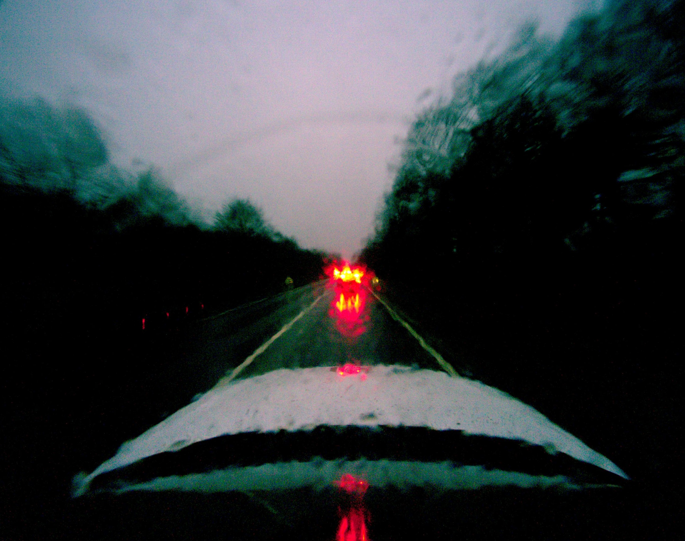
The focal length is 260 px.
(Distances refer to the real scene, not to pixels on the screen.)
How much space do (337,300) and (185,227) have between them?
45.7ft

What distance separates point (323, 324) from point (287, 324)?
1.03 m

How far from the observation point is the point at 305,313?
9.31 m

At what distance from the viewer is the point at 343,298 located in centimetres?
2116

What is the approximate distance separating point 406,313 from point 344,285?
1260 centimetres

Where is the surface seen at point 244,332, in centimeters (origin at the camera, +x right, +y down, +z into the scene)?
(-249, 152, 622)

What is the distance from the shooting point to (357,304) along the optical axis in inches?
840

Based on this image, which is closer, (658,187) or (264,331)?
(264,331)

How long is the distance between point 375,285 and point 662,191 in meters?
17.9

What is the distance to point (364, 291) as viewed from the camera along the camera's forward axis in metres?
21.3

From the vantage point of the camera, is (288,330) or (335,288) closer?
(288,330)

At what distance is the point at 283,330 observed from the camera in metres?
6.66

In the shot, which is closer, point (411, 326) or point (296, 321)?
point (411, 326)

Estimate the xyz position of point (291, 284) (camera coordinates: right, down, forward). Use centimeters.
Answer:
(-540, 144, 2458)

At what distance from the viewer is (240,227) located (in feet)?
100

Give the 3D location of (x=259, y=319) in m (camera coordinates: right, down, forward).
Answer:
(-2.30, 1.32, 6.74)

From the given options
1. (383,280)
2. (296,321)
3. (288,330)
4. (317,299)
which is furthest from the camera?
(383,280)

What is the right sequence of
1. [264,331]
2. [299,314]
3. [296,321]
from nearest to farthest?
1. [264,331]
2. [296,321]
3. [299,314]

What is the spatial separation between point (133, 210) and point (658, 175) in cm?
2453

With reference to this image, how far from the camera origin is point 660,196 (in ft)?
28.6

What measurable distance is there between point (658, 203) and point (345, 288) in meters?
17.0

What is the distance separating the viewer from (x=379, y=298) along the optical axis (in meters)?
14.1

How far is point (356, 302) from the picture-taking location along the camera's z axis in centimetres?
2133
